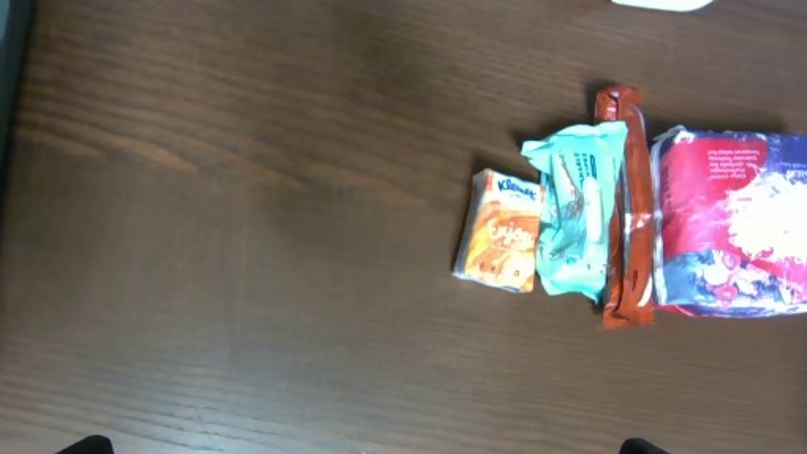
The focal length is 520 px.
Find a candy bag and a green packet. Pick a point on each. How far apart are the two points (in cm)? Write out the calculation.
Candy bag: pixel (755, 230), depth ≈ 33.4 cm
Green packet: pixel (575, 158), depth ≈ 33.8 cm
Gap in the image plane ≈ 12.7 cm
Depth gap = 33.8 - 33.4 = 0.4 cm
Straight-line distance = √(gap in the image plane² + depth gap²) = √(12.7² + 0.4²) = 12.7 cm
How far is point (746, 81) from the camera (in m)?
0.41
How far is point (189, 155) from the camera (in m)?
0.34
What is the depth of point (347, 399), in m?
0.35
